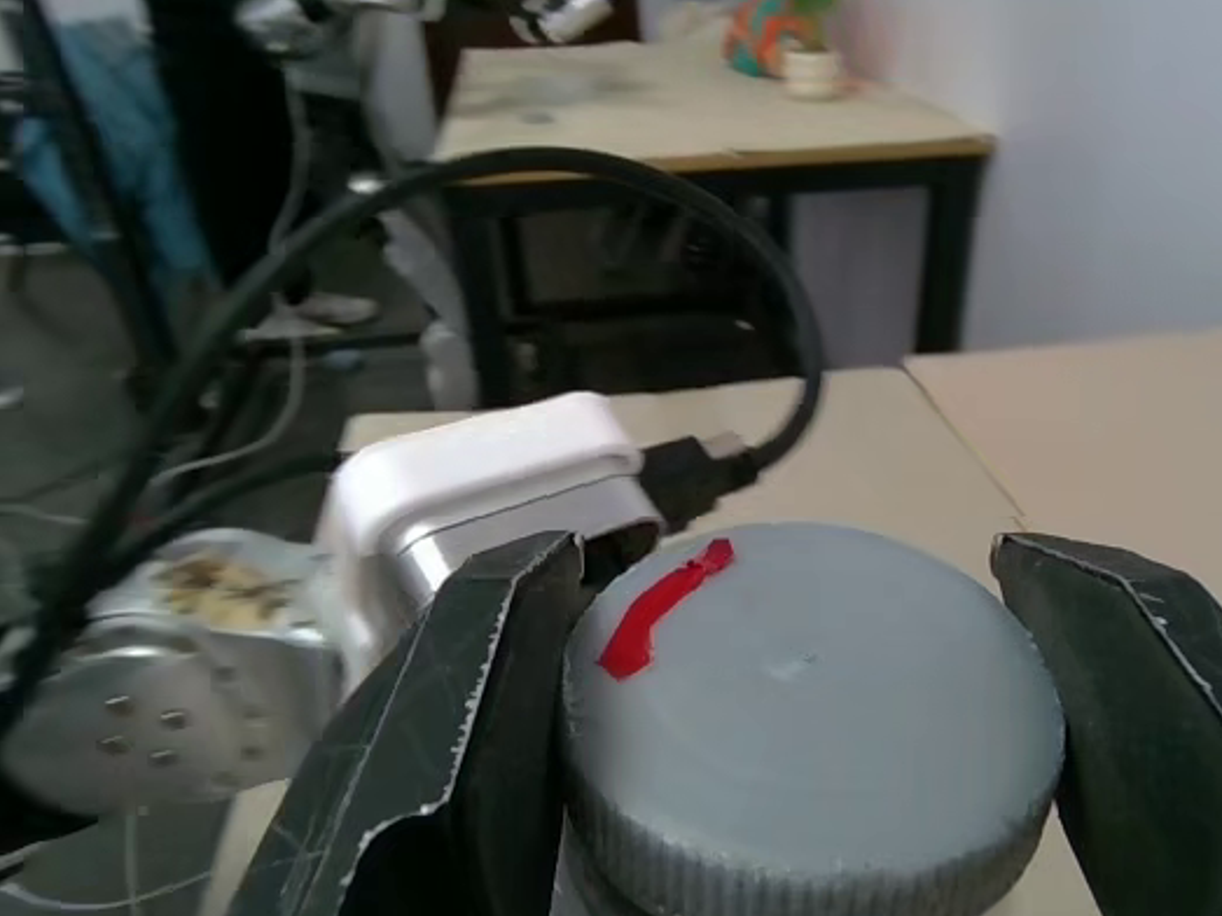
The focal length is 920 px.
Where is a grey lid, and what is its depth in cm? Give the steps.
Position in the image: (818, 781)
Endpoints: (568, 752), (1061, 730)
Size in pixels = sqrt((1061 - 568)^2 + (752 - 730)^2) = 493 px
Real size: about 4.3 cm
Distance = focal length * real size / size in pixels = 920 * 4.3 / 493 = 8.0 cm
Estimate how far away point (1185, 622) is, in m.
0.07
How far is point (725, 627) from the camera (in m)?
0.09
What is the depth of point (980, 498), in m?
0.52
